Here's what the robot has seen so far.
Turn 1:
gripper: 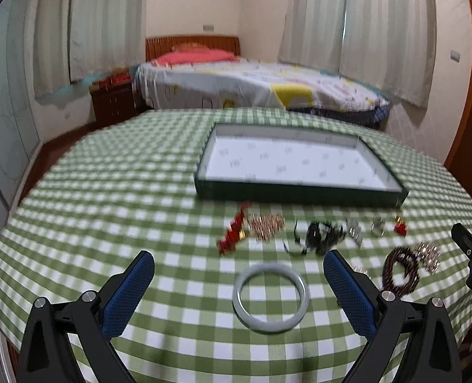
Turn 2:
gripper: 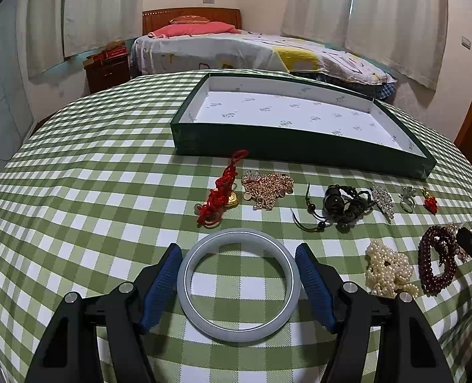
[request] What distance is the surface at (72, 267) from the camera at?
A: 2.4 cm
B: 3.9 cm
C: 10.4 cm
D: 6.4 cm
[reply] C
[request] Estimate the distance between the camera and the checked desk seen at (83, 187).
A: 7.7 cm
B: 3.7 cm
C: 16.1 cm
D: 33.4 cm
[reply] C
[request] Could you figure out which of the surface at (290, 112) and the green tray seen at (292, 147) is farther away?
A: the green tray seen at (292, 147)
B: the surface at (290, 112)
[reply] B
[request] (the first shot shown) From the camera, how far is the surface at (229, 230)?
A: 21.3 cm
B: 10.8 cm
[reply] A
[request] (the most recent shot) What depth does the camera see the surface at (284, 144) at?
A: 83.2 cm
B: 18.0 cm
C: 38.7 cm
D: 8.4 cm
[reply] B
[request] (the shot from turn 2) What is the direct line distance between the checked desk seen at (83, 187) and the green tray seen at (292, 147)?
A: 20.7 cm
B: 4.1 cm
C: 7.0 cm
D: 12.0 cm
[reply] A
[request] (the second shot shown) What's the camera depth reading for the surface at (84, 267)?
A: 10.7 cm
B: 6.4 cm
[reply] A
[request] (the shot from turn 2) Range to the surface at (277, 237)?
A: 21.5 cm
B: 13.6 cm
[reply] B
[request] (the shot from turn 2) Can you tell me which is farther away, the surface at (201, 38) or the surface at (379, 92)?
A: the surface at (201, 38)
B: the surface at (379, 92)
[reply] B
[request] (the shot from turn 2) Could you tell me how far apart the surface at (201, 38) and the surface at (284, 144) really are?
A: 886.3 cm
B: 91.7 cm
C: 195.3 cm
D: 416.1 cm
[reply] B
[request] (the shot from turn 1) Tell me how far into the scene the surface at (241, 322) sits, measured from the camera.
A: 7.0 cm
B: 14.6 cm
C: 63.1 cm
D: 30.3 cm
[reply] B
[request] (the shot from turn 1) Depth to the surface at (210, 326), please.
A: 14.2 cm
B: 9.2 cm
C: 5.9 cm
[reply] A
